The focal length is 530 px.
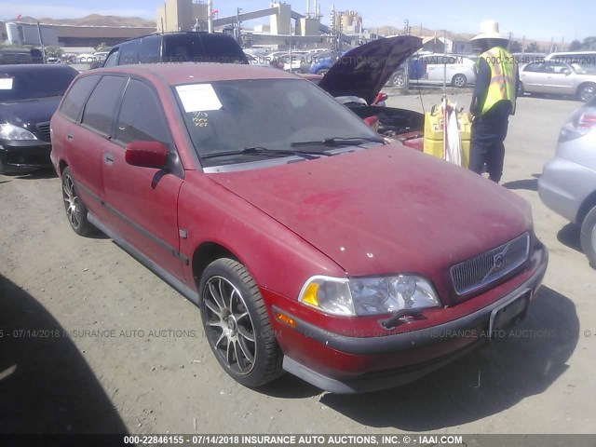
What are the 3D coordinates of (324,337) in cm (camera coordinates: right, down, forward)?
(12, 50, 231)

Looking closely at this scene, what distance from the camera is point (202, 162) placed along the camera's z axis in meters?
3.11

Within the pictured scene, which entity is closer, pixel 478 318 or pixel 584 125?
pixel 478 318

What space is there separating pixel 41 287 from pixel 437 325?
3182 millimetres

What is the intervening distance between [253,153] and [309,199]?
26.7 inches

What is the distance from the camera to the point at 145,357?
10.6 ft

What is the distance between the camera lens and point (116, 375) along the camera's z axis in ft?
10.0

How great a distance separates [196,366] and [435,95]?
17.5 metres

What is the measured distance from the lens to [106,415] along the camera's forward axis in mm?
2738

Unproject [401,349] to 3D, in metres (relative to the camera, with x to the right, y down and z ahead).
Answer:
(0.45, 0.55, 2.30)

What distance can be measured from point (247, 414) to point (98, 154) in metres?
2.41

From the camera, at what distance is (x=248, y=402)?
2.82m

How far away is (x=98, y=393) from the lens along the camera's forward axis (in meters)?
2.91

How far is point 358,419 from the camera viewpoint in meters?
2.68

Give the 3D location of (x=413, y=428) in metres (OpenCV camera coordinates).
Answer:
(0.57, 1.02, 2.61)

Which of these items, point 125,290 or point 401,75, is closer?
point 125,290

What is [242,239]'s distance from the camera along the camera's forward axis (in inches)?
104

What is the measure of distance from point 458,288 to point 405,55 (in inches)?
168

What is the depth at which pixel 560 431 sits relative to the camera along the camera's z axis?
2.56m

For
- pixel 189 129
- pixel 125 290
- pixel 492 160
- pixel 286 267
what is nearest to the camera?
pixel 286 267

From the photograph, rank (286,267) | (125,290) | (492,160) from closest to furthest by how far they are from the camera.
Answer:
(286,267)
(125,290)
(492,160)

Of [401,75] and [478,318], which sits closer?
[478,318]

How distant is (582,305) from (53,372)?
350 centimetres
